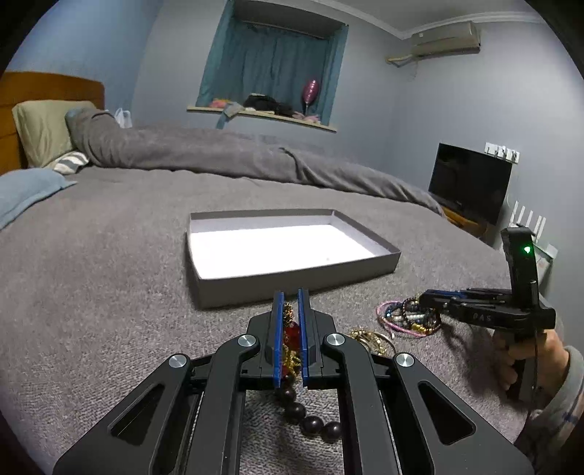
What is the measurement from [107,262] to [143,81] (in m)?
2.44

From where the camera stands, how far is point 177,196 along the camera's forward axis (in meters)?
0.49

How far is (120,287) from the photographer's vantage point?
197 mm

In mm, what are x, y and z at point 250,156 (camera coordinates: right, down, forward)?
(-154, -313, 783)

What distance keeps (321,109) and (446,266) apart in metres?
2.45

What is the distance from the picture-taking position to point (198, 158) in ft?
2.41

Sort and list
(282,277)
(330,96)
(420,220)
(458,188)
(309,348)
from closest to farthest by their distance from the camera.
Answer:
(309,348)
(282,277)
(420,220)
(458,188)
(330,96)

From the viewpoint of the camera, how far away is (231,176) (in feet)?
2.50

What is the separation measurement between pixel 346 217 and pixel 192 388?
419 mm

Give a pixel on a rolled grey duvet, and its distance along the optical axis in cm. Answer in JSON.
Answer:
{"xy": [226, 150], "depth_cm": 77.4}

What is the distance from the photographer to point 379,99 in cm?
213.3

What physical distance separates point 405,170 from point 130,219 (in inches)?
95.90

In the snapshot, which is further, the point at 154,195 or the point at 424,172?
the point at 424,172

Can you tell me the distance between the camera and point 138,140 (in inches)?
28.41

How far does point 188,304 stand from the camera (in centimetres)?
20.3

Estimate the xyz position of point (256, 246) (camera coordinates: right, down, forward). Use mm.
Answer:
(-55, 8, 341)

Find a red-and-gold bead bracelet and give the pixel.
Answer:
(291, 334)

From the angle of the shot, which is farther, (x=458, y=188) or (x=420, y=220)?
(x=458, y=188)

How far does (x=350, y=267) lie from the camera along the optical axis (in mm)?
270

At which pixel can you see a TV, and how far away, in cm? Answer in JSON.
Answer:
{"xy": [469, 183], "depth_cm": 119.6}

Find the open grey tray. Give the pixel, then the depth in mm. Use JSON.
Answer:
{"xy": [292, 283], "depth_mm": 236}
